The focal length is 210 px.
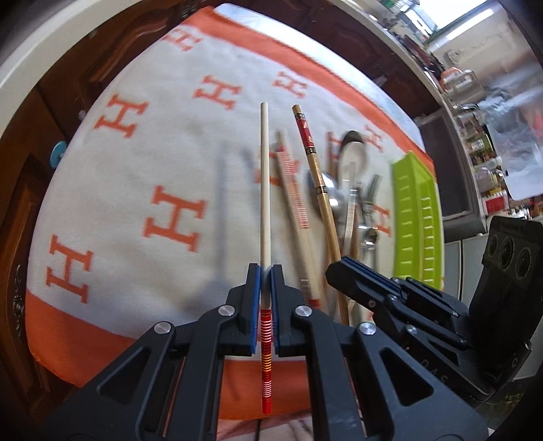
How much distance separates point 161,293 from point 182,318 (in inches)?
0.97

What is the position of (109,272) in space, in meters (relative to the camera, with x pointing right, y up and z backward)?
(-0.117, -0.044, -0.119)

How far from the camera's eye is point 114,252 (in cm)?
12.5

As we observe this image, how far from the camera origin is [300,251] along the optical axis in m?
0.190

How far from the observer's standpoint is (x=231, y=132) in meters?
0.191

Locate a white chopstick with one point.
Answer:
(264, 176)

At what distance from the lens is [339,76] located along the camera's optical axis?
322mm

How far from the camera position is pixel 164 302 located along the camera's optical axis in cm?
13.3

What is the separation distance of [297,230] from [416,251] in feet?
0.609

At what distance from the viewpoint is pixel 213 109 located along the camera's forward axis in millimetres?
189

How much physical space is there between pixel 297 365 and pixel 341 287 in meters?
0.106

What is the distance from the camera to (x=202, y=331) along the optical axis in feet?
0.208

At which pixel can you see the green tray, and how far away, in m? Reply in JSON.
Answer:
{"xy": [415, 217], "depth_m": 0.246}

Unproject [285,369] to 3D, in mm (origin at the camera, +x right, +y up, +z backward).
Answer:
(19, -149, -157)

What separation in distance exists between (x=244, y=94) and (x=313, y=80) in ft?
0.465

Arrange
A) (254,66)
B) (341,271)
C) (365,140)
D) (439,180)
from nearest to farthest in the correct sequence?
1. (341,271)
2. (254,66)
3. (365,140)
4. (439,180)

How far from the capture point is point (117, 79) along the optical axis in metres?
0.145

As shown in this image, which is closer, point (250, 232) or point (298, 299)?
point (298, 299)

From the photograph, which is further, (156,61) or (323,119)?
(323,119)
